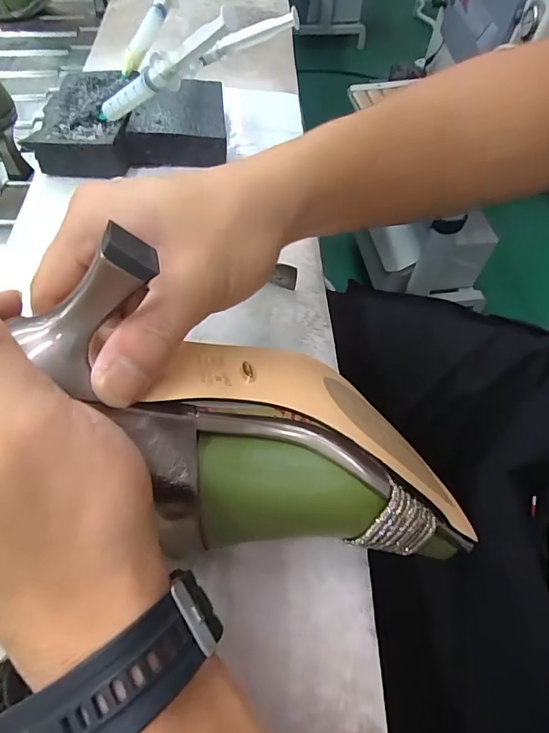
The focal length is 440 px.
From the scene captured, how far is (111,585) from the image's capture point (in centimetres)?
13.1

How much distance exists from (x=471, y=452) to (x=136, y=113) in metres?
0.408

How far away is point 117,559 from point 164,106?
38.5cm

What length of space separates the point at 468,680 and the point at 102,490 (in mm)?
306

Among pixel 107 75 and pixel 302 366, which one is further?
pixel 107 75

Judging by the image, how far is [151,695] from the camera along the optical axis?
0.409 ft

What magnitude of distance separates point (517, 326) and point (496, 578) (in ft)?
0.737

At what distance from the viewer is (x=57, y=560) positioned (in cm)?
12.6

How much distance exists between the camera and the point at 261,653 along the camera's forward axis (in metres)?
0.216

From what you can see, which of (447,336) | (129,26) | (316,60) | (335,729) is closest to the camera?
(335,729)

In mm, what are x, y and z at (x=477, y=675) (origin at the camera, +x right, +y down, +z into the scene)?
(132, 200, 314)

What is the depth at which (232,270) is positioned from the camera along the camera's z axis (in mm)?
184

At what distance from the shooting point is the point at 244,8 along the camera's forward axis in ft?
1.778

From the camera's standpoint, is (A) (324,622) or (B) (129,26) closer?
(A) (324,622)

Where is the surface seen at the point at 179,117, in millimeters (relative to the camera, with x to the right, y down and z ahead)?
(-85, -223, 366)

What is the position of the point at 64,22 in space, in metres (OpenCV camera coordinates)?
(-0.343, -0.563, 0.646)

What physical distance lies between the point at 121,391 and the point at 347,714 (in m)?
0.173

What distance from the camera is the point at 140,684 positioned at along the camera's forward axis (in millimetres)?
124

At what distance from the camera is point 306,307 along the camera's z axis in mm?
311

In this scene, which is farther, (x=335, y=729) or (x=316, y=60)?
(x=316, y=60)

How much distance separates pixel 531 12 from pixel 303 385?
1406 mm

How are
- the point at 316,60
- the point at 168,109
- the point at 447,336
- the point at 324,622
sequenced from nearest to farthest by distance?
the point at 324,622, the point at 168,109, the point at 447,336, the point at 316,60

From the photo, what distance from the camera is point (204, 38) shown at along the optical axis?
26.6 centimetres
